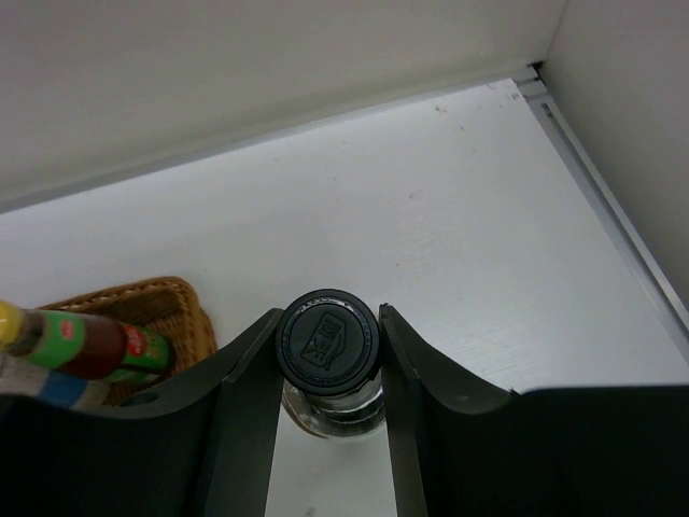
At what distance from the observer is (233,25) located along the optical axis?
44.2cm

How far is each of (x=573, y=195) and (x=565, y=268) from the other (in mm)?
96

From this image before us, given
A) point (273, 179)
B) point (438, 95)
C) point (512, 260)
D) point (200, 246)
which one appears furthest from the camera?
point (438, 95)

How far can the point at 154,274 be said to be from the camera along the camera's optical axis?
0.489 m

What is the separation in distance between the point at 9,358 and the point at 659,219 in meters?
0.623

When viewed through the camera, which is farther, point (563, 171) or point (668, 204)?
point (563, 171)

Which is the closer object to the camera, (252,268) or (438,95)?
(252,268)

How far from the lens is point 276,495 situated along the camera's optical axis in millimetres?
379

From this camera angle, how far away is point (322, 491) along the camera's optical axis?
37.8 centimetres

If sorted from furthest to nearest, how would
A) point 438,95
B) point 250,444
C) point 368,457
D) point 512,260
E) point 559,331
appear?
point 438,95 > point 512,260 > point 559,331 > point 368,457 > point 250,444

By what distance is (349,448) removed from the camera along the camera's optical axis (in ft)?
1.284

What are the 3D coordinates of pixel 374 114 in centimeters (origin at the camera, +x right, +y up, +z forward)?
(3.7, 19.7, 56.6)

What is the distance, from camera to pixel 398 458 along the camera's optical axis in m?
0.091

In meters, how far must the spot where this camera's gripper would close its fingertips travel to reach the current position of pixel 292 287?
0.322

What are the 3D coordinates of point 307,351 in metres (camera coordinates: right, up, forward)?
(-0.011, -0.025, 0.119)

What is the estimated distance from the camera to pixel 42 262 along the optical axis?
1.672 ft

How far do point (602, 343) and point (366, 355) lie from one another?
0.388 metres

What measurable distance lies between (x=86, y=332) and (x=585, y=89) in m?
0.605

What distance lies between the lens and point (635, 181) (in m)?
0.480

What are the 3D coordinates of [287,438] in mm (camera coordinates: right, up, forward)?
(-55, -167, 400)

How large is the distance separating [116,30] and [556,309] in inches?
20.65

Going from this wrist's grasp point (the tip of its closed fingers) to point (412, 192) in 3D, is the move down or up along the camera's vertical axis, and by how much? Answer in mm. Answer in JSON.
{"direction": "up", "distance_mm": 103}

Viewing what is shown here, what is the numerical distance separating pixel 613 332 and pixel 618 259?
8.4 cm

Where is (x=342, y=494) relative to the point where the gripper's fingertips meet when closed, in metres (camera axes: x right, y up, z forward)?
(0.002, -0.188, 0.226)

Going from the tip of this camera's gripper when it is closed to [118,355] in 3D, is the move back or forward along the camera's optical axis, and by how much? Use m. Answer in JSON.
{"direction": "forward", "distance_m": 0.196}

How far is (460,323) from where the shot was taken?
1.419 ft
